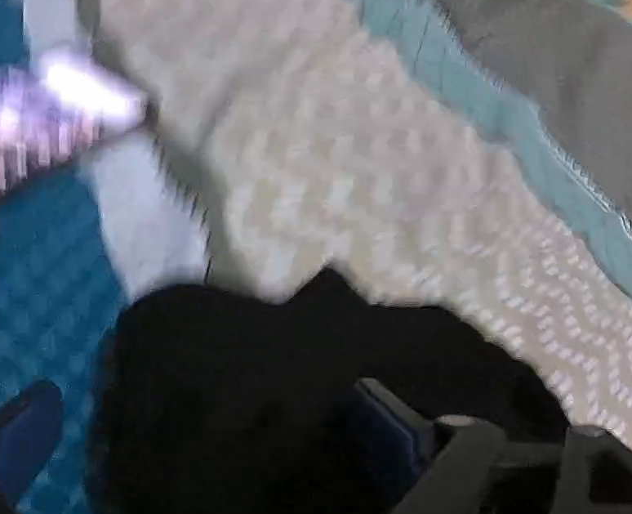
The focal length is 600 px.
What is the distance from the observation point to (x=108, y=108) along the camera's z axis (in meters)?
0.390

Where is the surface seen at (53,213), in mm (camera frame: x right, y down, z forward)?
(-141, -23, 305)

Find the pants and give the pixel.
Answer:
(282,375)

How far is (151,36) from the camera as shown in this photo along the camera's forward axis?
1.534ft

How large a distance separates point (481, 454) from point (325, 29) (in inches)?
22.06

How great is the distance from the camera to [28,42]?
393 mm

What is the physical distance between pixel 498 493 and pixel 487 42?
0.699 metres

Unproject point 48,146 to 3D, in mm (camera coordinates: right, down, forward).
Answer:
(-160, -67, 336)

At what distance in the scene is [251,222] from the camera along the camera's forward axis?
384 millimetres

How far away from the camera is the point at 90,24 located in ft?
1.456

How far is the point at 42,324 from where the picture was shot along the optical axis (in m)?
0.260

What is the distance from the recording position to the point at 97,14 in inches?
17.77

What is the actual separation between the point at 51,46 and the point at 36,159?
135 millimetres

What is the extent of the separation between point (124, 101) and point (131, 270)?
15.5cm

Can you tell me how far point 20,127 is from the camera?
334 millimetres
